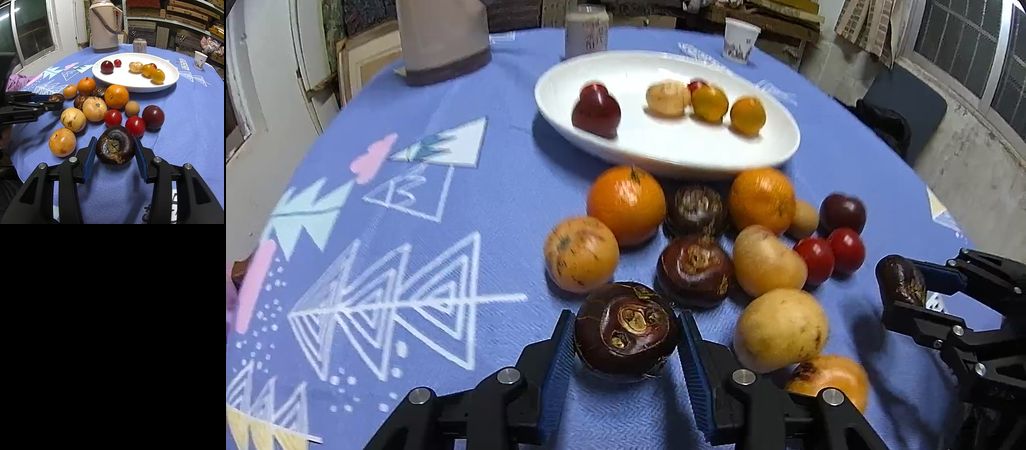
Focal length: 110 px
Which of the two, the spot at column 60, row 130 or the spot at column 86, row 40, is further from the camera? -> That would be the spot at column 86, row 40.
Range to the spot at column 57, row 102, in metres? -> 0.180 m.
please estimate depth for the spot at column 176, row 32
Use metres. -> The depth is 0.896 m.
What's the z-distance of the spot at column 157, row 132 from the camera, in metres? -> Around 0.164 m.
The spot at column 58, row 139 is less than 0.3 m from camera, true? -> yes
